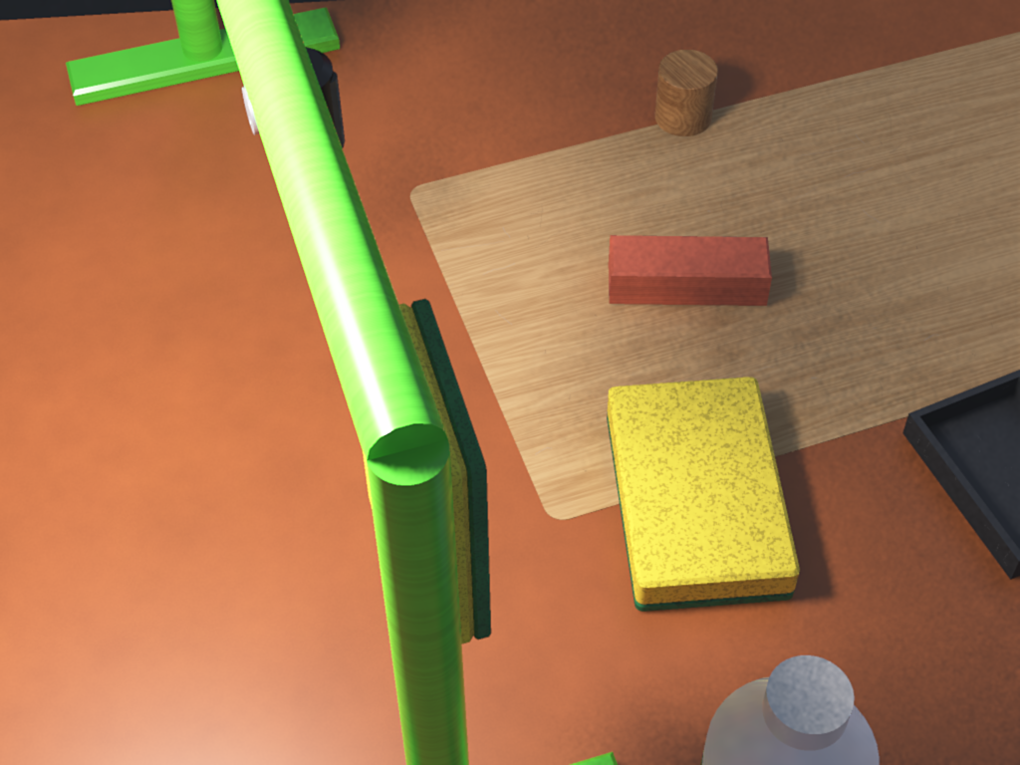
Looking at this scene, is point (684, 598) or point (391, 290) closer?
point (391, 290)

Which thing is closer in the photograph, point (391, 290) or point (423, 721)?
point (391, 290)

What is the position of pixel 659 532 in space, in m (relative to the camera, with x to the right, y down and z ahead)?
(0.069, 0.069, 0.764)

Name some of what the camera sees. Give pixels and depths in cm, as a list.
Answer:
- sponge [699,495]: 77.6 cm

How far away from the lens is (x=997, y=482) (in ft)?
2.646

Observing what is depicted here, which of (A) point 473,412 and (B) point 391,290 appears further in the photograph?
(A) point 473,412

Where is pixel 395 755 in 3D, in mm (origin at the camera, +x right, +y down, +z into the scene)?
(-50, 164, 725)

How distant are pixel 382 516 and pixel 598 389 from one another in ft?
1.242

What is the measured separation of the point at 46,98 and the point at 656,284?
0.389 meters

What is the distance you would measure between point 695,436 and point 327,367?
19.7 centimetres

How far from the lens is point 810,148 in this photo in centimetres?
95.0

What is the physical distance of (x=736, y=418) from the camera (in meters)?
0.803

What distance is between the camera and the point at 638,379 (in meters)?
0.850

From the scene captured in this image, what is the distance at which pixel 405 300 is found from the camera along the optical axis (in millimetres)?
883

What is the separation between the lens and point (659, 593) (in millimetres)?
754

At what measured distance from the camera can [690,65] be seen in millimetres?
938

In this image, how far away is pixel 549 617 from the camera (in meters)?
0.766

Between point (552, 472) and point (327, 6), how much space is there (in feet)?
1.234
